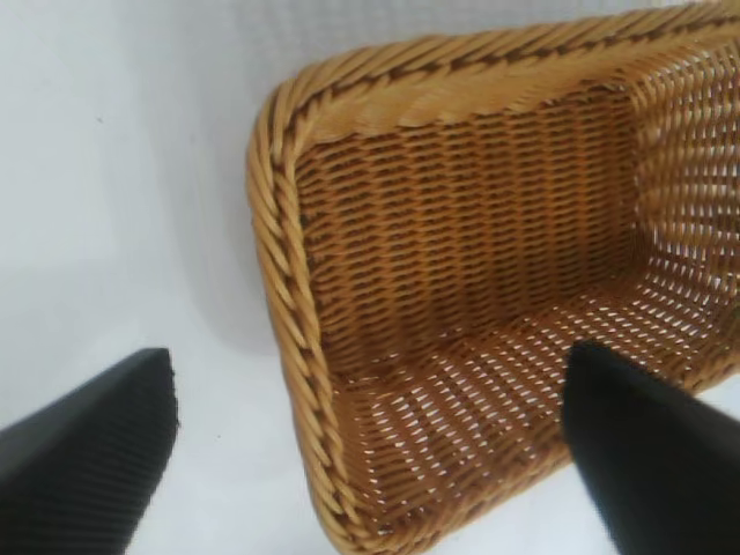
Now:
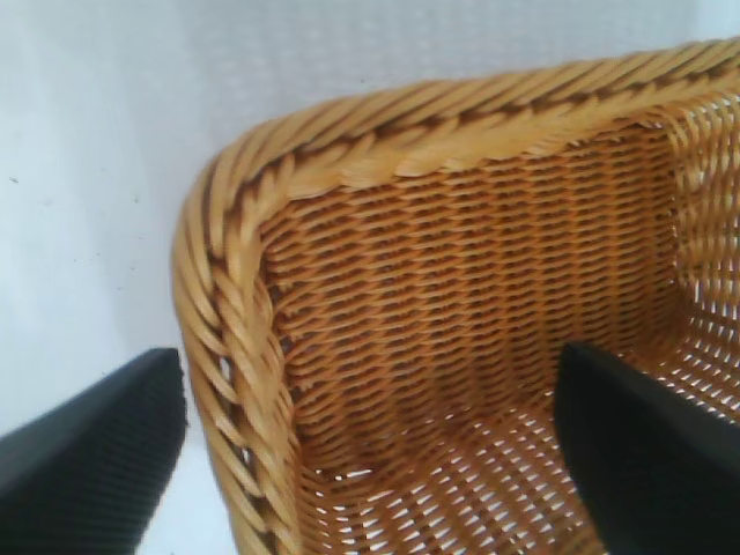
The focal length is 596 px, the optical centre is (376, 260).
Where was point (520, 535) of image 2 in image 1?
[500, 421]
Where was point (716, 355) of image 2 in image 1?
[670, 288]
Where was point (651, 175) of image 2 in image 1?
[615, 131]
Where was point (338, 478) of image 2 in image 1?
[351, 381]
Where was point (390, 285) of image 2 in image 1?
[394, 218]
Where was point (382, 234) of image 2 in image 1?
[388, 175]
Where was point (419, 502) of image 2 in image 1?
[418, 399]
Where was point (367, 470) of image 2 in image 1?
[374, 376]
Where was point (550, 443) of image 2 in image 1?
[527, 356]
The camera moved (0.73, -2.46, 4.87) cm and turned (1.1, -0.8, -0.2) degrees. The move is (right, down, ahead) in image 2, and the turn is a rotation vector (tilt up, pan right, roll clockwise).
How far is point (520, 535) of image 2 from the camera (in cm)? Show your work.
In image 1: (500, 421)
Lens distortion: small
Corrected for the turn = (500, 421) rotated by (-1.1, 0.8, 0.2) degrees = (509, 434)
Parallax in y = 434 - 535 = -101 px
Pixels from centre = 434 - 260 = 174 px
Depth = (focal length * move down - pixels from centre * move ahead) / parallax = (596 * (-2.46) - 174 * 4.87) / (-101) = (-1466.16 - 847.38) / (-101) = -2313.54 / (-101) = 22.9 cm
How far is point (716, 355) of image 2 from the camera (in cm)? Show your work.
In image 1: (670, 288)
Lens distortion: small
Corrected for the turn = (670, 288) rotated by (-1.1, 0.8, 0.2) degrees = (681, 301)
Parallax in y = 301 - 355 = -54 px
Pixels from centre = 301 - 260 = 41 px
Depth = (focal length * move down - pixels from centre * move ahead) / parallax = (596 * (-2.46) - 41 * 4.87) / (-54) = (-1466.16 - 199.67) / (-54) = -1665.83 / (-54) = 30.8 cm
